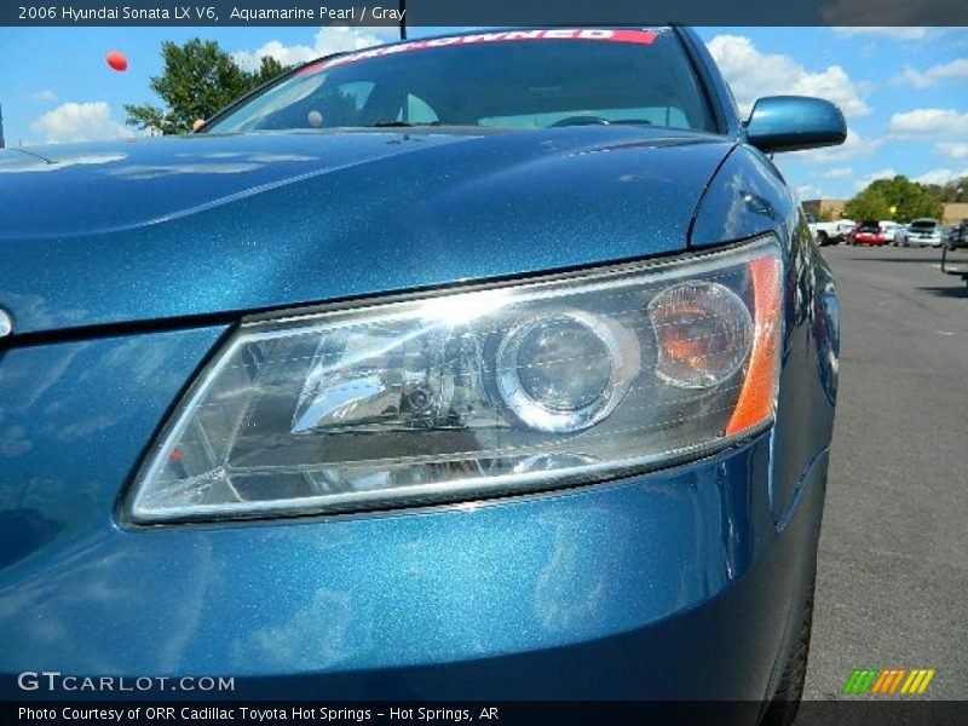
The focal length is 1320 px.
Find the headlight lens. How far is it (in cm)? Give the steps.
Location: (478, 393)
Edges: (149, 456), (778, 330)
Size in the image = √((778 − 149)² + (456 − 330)²) = 641 px
True size ≈ 46.1 cm
Distance = focal length × true size / size in the image = 1320 × 46.1 / 641 = 94.9 cm
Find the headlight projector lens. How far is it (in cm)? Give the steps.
Location: (566, 370)
Edges: (497, 387), (638, 352)
Size in the image = √((638 − 497)² + (387 − 352)²) = 145 px
True size ≈ 10.4 cm
Distance = focal length × true size / size in the image = 1320 × 10.4 / 145 = 94.7 cm
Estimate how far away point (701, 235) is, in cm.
97.9
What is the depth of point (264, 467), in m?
0.94
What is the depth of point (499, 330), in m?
0.95
